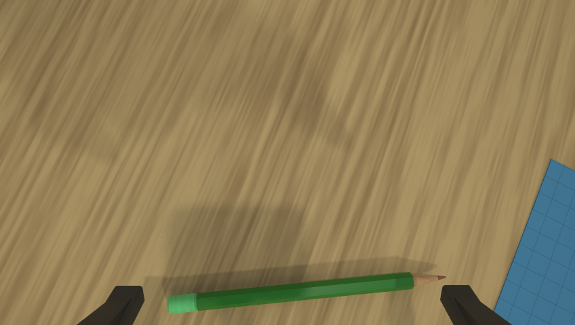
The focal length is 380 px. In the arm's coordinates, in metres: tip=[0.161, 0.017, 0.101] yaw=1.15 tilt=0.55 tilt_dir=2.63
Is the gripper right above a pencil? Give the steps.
Pencil: at (297, 292)
Going straight down, the gripper lands at: (285, 277)
Offset right in the picture ≈ 0.005 m
Offset up in the picture ≈ -0.006 m
Picture right, in the arm's axes = (cos(yaw), sin(yaw)) = (cos(1.15), sin(1.15)) = (0.408, 0.913)
Picture up, in the arm's axes = (-sin(yaw), cos(yaw)) = (-0.913, 0.408)
Move = offset right × picture right + offset up × picture up = 0.005 × (0.408, 0.913) + (-0.006) × (-0.913, 0.408) = (0.008, 0.002) m
Goal = tip + move = (0.161, 0.017) + (0.008, 0.002) = (0.169, 0.019) m
Distance to move = √(0.008² + 0.002²) = 0.008 m
Lined up (within 0.02 m)? 0.008 < 0.02, so yes
